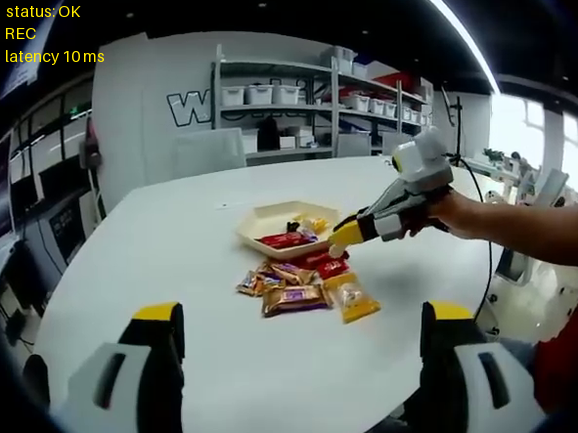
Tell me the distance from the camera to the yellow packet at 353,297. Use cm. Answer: 23.6 cm
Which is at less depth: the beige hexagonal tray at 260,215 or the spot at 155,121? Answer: The beige hexagonal tray at 260,215
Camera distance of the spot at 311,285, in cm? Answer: 26.3 cm
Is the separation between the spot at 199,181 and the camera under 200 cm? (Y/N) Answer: Y
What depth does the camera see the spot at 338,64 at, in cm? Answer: 216.4 cm
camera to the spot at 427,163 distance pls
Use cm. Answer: 19.9 cm
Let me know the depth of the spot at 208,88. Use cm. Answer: 214.8 cm
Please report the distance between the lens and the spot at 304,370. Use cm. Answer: 16.3 cm
